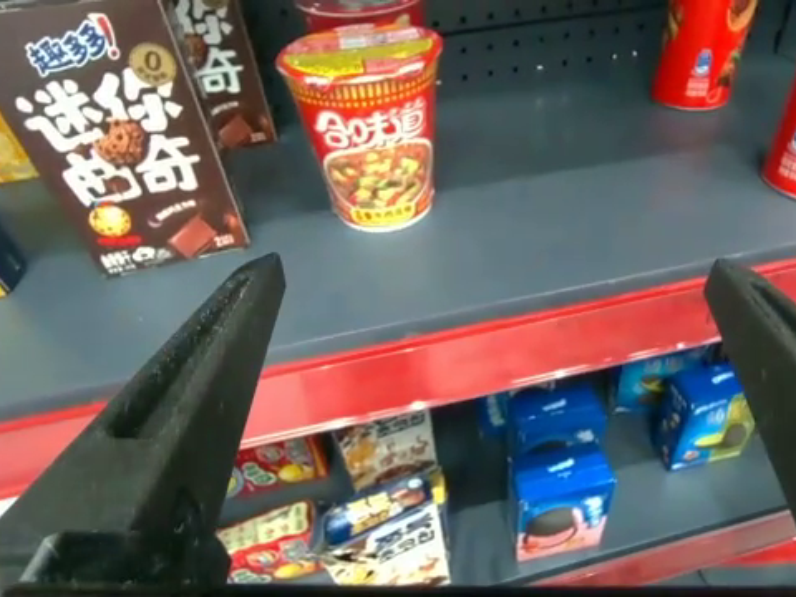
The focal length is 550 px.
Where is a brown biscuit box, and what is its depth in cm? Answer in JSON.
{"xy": [97, 141], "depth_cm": 27.7}
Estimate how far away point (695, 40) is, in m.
0.434
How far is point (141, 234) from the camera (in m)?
0.317
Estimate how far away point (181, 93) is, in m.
0.276
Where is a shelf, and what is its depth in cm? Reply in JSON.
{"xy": [586, 247], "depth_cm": 33.8}
